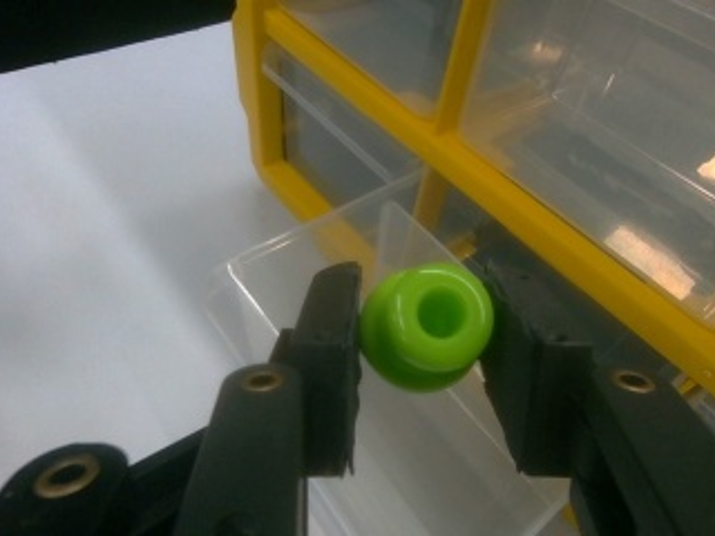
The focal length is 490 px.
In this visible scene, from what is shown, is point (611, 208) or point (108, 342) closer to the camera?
point (611, 208)

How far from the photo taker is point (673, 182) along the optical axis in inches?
5.22

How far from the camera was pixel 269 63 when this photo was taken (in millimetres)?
255

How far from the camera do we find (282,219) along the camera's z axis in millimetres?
317

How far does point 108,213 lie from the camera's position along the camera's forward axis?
0.308 m

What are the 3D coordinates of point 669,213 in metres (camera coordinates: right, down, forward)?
(0.091, -0.016, 0.137)

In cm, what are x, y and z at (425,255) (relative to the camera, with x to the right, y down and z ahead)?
(2.7, -0.5, 18.8)

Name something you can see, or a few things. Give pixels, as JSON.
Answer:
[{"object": "open clear plastic drawer", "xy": [271, 293]}]

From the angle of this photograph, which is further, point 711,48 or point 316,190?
point 316,190

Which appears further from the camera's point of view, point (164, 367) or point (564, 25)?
point (164, 367)

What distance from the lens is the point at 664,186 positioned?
13.5cm

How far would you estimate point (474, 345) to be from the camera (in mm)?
82

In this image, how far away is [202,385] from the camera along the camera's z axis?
0.243 meters

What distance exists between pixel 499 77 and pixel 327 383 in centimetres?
13.3

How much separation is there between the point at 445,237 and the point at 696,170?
100 mm

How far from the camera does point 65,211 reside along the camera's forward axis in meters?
0.306

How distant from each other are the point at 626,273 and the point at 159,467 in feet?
0.473
